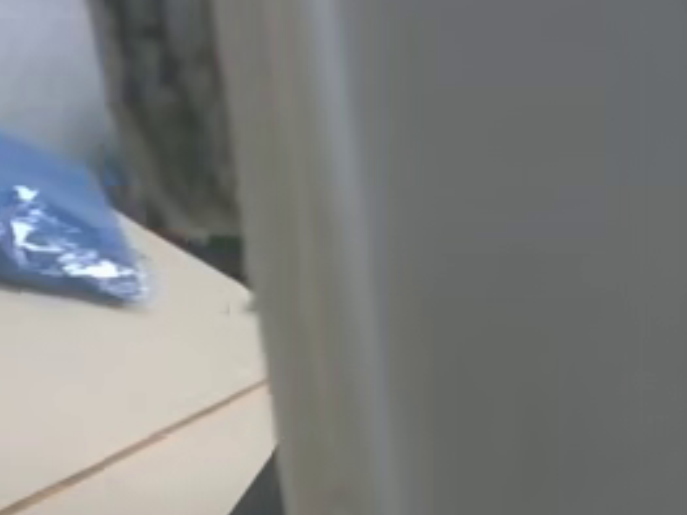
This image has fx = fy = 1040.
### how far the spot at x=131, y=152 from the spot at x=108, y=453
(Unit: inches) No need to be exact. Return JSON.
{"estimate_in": 17}

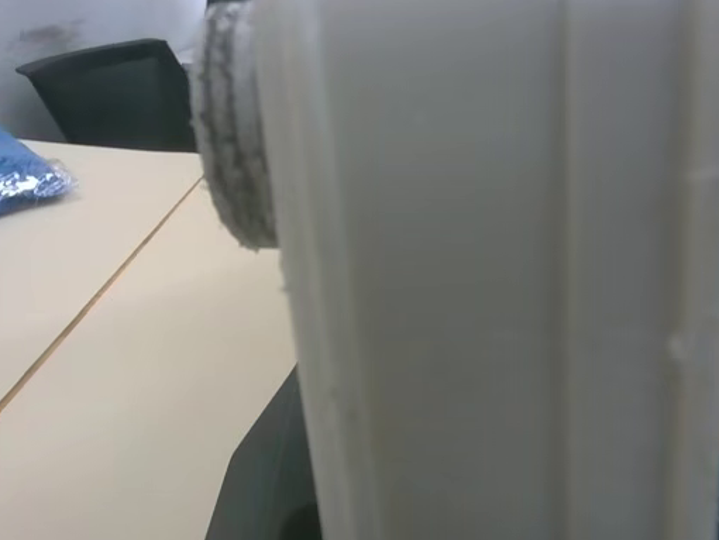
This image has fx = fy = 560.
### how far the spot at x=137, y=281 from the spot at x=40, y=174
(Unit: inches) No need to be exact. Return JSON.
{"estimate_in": 7}

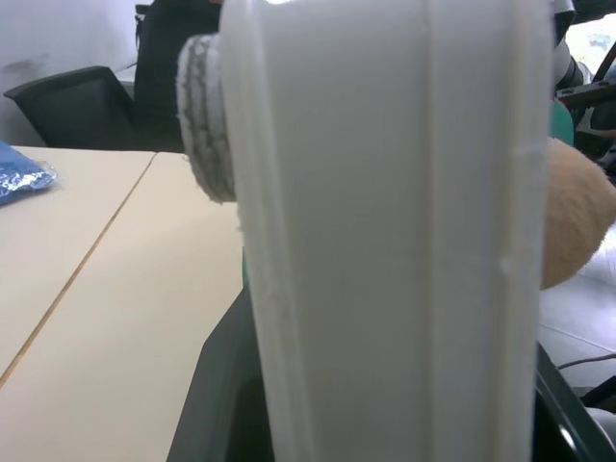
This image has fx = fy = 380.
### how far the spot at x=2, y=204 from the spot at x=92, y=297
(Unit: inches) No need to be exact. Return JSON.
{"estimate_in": 8}

